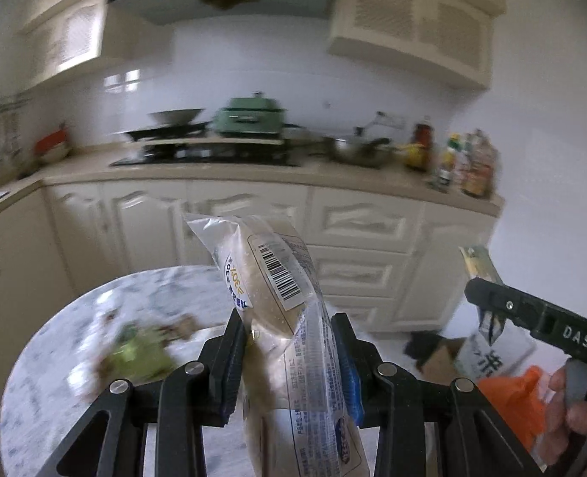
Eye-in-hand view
Input: Relative to the camera, is the spot at (73, 200) farther off than the spot at (452, 127)? Write 1 for yes and 0 for no.
Output: 0
Input: What is the distance between the camera and the spot at (188, 259), in cm? Leave out the unit.
Output: 101.5
Input: Ranking the spot at (237, 166) and the spot at (383, 339) by distance from the camera, which comes out farther?
Output: spot at (383, 339)
